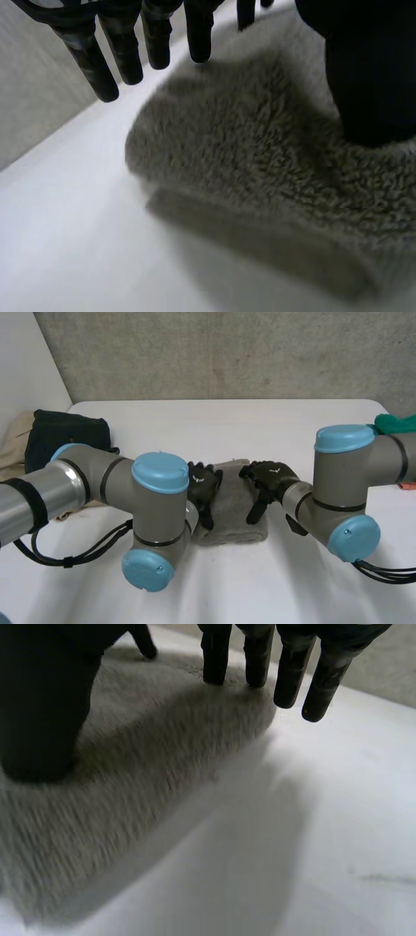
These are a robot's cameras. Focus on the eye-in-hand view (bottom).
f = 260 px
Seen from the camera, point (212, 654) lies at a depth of 135mm.
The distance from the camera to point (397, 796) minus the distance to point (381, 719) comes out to -179mm.
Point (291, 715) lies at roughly 319mm from the camera.
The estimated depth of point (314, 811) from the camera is 177mm.
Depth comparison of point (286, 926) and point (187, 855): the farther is point (187, 855).
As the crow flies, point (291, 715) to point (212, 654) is 212mm.
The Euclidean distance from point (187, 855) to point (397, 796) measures 188mm.
